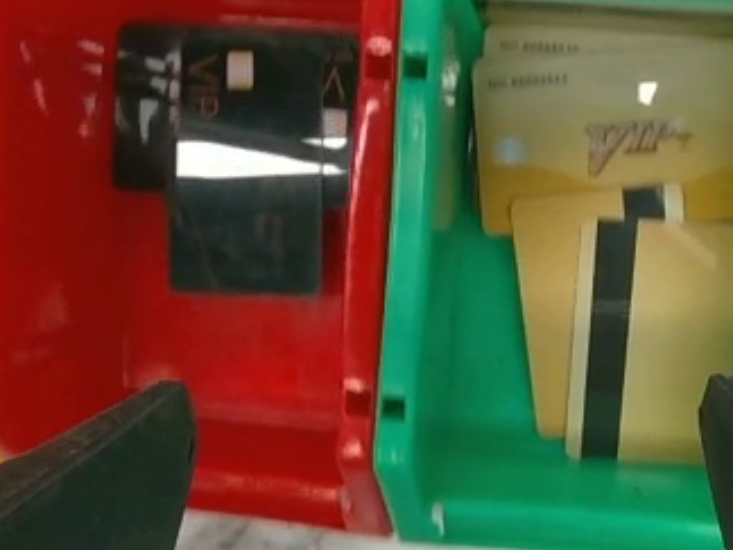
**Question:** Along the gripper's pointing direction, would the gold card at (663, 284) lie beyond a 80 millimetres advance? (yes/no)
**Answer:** yes

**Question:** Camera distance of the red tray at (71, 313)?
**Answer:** It's roughly 286 millimetres from the lens.

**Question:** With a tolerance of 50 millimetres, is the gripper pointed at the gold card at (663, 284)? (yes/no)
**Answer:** no

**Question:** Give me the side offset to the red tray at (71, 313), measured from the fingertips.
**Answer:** Roughly 126 millimetres left.

